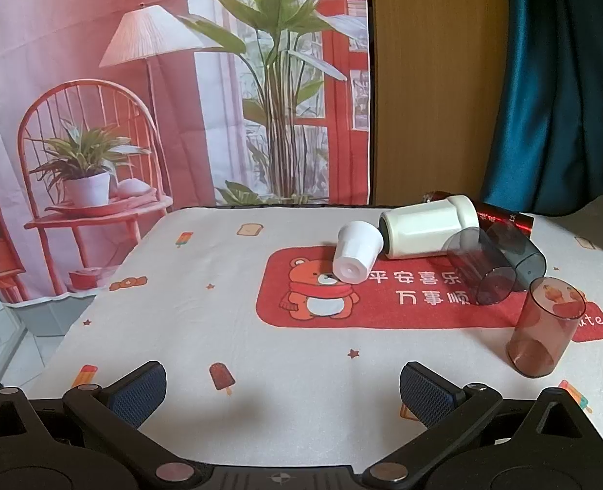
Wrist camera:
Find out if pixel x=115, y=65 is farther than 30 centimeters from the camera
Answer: yes
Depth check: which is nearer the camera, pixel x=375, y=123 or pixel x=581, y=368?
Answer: pixel x=581, y=368
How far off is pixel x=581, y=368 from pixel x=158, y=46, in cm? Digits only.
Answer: 89.8
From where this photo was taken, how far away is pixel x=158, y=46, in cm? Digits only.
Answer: 64.2
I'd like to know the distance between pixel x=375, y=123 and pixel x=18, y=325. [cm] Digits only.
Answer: 131.9
